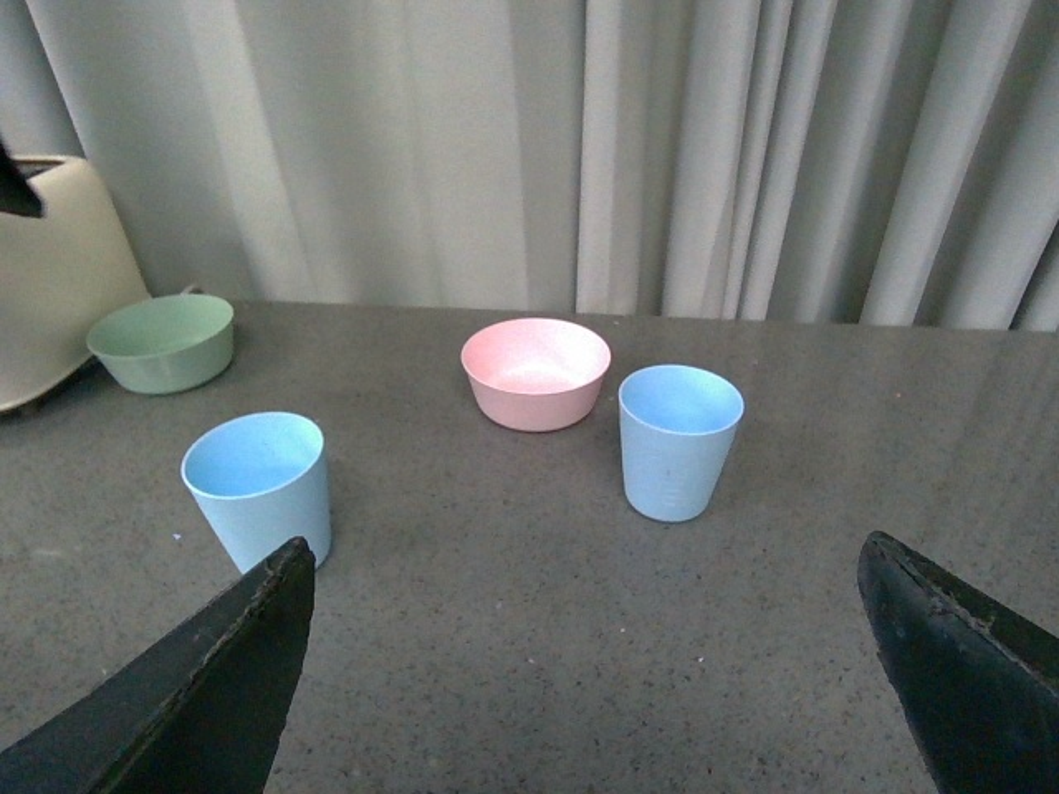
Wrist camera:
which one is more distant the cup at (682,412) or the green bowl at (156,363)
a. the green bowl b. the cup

a

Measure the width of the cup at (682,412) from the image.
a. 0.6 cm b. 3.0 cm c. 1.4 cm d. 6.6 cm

d

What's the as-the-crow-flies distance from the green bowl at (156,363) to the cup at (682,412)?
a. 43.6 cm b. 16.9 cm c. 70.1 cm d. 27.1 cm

a

